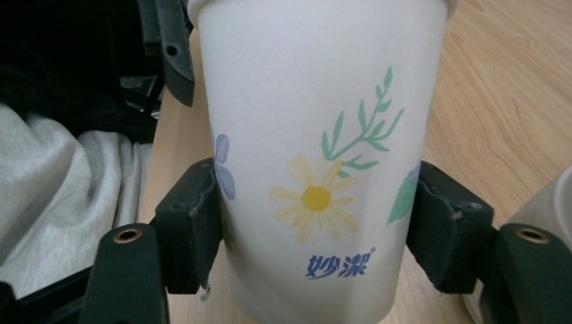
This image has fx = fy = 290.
From where the picture was taken, the point at 212,240 is about 8.0 centimetres away.
Comparing the point at 100,105 with the point at 34,99, the object at greater depth is the point at 100,105.
Of the point at 200,181 and the point at 533,112, the more remote from the camera is the point at 533,112.
Seen from the camera, the point at 209,303 lies at a depth of 19.9 centimetres.
From the lens, the point at 273,49 is about 6.1 centimetres away.
The distance of the point at 200,181 from the point at 209,303 is about 15.3 centimetres.
